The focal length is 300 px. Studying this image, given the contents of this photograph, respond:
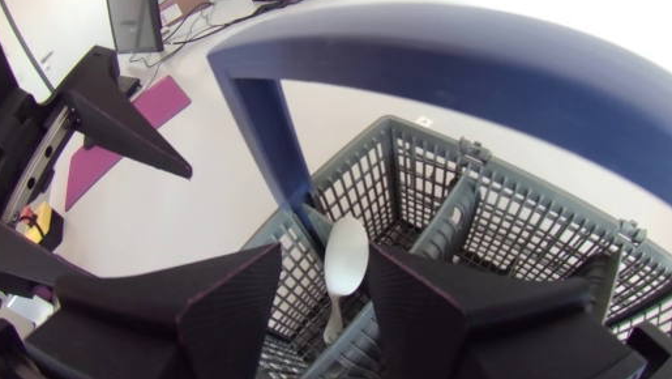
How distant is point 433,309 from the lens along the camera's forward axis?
70 mm

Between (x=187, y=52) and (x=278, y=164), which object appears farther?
(x=187, y=52)

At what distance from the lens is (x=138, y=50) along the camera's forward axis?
0.71 m

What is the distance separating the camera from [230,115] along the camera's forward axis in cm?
42.9

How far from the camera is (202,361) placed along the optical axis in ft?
0.18

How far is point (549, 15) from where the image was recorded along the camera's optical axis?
0.38 meters

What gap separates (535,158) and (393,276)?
259 mm

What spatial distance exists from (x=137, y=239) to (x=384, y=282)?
34.1 cm

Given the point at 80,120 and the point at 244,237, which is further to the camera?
the point at 244,237

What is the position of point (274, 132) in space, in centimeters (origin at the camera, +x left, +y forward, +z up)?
(2.3, 10.6, 2.1)

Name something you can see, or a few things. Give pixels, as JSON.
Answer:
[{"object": "grey basket", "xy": [509, 213]}]

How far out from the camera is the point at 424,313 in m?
0.07

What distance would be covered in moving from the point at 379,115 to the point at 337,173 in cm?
21.0

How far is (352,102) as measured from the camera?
380 mm

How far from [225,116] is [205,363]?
0.43m

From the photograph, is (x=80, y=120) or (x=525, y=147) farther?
(x=525, y=147)

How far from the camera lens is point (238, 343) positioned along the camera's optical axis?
0.07m

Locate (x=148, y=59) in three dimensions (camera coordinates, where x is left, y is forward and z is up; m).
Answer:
(0.661, 0.818, 0.449)
